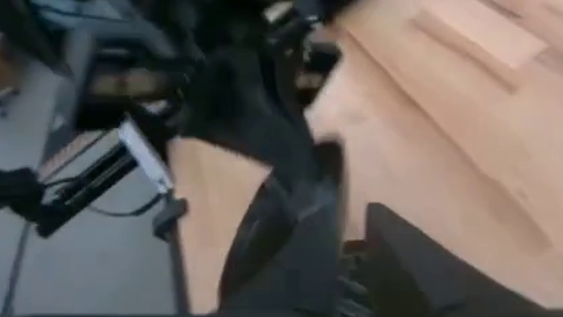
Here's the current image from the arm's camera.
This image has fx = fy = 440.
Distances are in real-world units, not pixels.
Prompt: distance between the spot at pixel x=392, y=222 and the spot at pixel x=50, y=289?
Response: About 2548 millimetres, straight-line.

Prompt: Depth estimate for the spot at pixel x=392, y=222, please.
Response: 91 millimetres.

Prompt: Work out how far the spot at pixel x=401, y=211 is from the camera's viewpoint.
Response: Roughly 411 millimetres.

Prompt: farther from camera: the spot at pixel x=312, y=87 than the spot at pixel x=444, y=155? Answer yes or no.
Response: no

